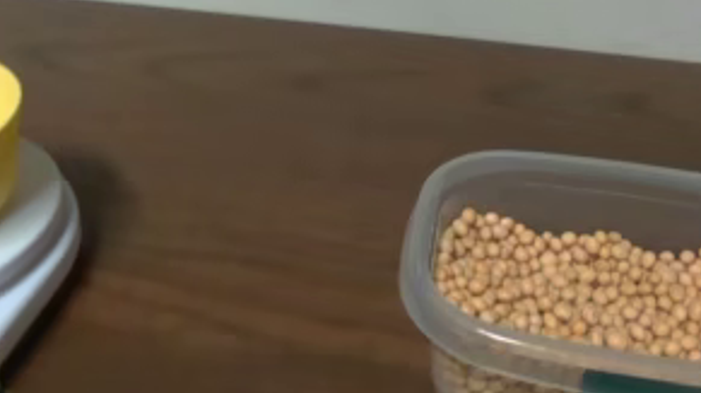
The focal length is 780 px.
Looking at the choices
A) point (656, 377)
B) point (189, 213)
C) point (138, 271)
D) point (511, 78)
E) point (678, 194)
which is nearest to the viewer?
point (656, 377)

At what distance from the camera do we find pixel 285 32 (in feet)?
2.001

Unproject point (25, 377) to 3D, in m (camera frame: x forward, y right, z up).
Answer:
(0.320, -0.129, -0.071)

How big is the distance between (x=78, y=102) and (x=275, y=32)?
16.9 centimetres

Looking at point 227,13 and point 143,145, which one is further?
point 227,13

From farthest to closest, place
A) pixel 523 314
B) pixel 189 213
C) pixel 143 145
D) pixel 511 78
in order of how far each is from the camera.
pixel 511 78 > pixel 143 145 > pixel 189 213 > pixel 523 314

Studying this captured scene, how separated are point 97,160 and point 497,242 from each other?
0.248 meters

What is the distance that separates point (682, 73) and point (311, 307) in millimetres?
372

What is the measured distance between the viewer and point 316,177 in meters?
0.445

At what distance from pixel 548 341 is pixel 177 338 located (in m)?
0.168

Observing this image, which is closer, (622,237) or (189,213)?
(622,237)

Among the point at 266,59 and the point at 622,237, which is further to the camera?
the point at 266,59

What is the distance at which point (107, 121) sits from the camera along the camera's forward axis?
488 mm

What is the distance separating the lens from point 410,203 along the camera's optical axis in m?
0.427

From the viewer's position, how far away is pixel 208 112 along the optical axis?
0.501m

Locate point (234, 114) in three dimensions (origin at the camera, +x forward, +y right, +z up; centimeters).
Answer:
(49.9, -7.3, 5.3)

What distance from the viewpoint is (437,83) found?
0.548 meters

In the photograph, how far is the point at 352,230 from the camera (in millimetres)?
405

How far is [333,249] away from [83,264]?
4.69 inches

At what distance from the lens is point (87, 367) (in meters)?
0.326

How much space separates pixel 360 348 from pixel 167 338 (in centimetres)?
8.2

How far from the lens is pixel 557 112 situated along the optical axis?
51.7 centimetres

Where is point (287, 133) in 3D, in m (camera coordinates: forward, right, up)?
(0.484, -0.038, 0.039)
